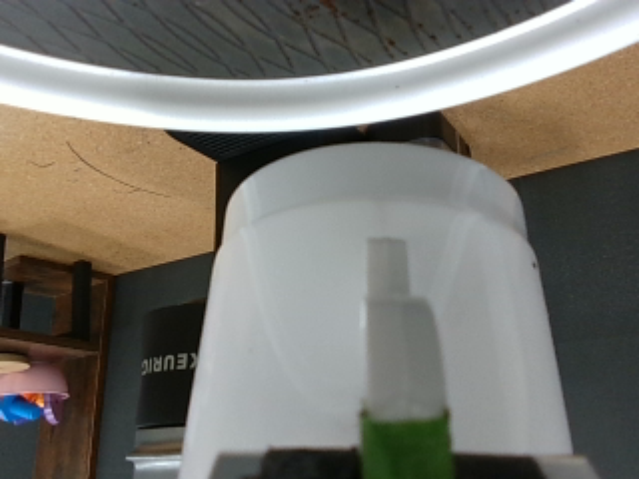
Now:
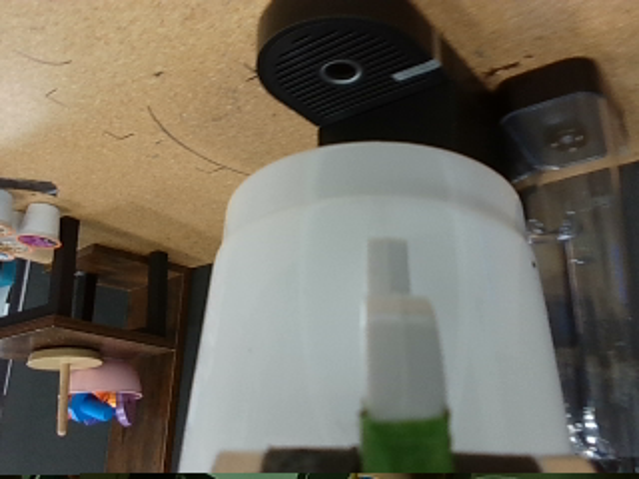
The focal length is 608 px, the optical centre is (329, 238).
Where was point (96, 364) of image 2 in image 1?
[24, 367]
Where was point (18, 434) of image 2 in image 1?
out of view
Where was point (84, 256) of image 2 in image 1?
[12, 266]
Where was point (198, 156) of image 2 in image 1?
[115, 180]
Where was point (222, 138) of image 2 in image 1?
[136, 166]
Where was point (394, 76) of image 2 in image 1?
hidden
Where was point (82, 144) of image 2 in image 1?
[8, 171]
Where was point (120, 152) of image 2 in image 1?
[43, 177]
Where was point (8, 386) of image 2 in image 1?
out of view
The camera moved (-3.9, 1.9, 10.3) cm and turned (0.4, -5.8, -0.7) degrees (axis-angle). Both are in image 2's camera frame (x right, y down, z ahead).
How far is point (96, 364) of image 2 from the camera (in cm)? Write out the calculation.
Match in image 1: (24, 367)
Lens distortion: small
Without the rotation = (24, 367) rotated by (-0.4, 5.8, 0.7) degrees = (96, 362)
Disparity in y = 362 − 364 = -2 px, too small to triangulate
Estimated depth ≈ 85.6 cm
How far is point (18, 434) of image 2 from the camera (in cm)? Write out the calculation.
Match in image 1: out of view, so can't triangulate
Estimated depth ≈ 108.4 cm
